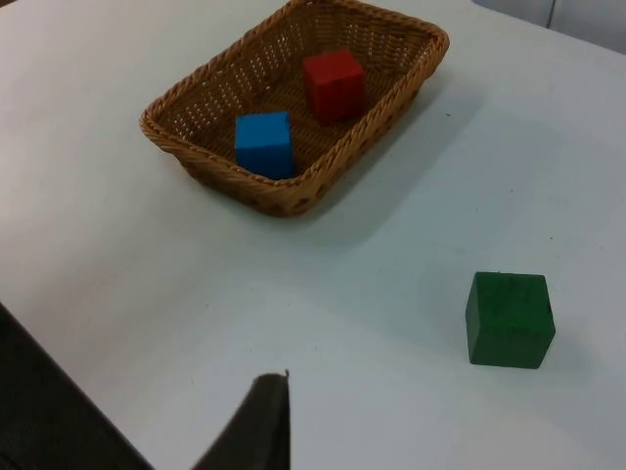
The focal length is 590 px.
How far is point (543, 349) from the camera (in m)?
0.409
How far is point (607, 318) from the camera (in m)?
0.457
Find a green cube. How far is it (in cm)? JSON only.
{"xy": [509, 318], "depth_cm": 40.2}
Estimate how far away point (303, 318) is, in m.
0.471
